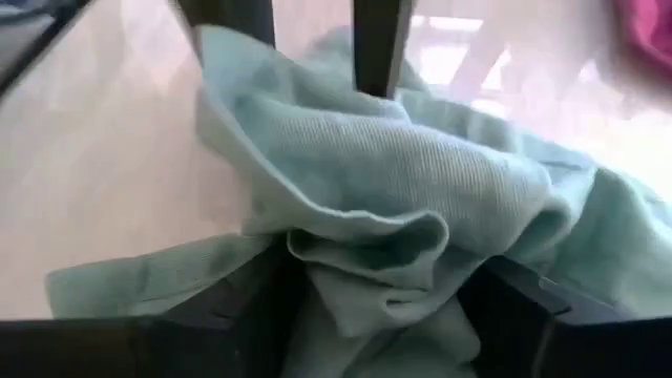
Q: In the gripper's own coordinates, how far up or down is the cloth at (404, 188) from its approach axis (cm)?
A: 3.1 centimeters up
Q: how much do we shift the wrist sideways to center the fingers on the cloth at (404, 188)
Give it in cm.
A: 0.3 centimeters to the right
